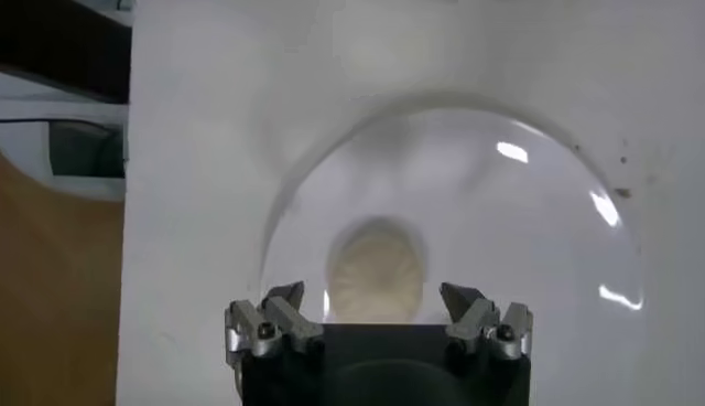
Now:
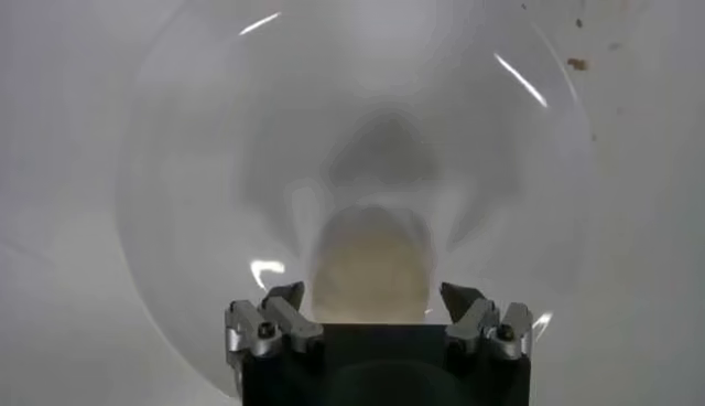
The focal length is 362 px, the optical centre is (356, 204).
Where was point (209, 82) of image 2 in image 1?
[332, 205]
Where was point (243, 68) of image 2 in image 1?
[361, 194]
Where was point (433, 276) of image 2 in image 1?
hidden
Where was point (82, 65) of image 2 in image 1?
[228, 190]
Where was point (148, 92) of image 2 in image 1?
[281, 211]
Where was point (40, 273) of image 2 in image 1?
[187, 360]
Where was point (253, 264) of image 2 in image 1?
hidden
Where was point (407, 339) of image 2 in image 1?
on the gripper
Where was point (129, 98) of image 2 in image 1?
[265, 216]
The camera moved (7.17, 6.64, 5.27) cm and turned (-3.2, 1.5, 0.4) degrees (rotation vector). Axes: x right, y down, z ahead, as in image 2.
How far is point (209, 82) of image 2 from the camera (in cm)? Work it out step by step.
Same point in image 1: (332, 205)
Lens distortion: small
Corrected for the turn = (332, 205) rotated by (3.2, -1.5, -0.4) degrees = (322, 185)
Parallax in x = 322 - 209 = 113 px
Pixels from centre = 322 - 356 = -34 px
Depth = (focal length * move right - pixels from centre * move ahead) / parallax = (362 * 7.17 - (-34) * 5.27) / 113 = (2595.54 - (-179.18)) / 113 = 2774.72 / 113 = 24.6 cm
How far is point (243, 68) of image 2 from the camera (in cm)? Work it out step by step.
Same point in image 1: (361, 194)
Lens distortion: small
Corrected for the turn = (361, 194) rotated by (3.2, -1.5, -0.4) degrees = (351, 174)
Parallax in x = 351 - 243 = 108 px
Pixels from centre = 351 - 356 = -5 px
Depth = (focal length * move right - pixels from centre * move ahead) / parallax = (362 * 7.17 - (-5) * 5.27) / 108 = (2595.54 - (-26.35)) / 108 = 2621.89 / 108 = 24.3 cm
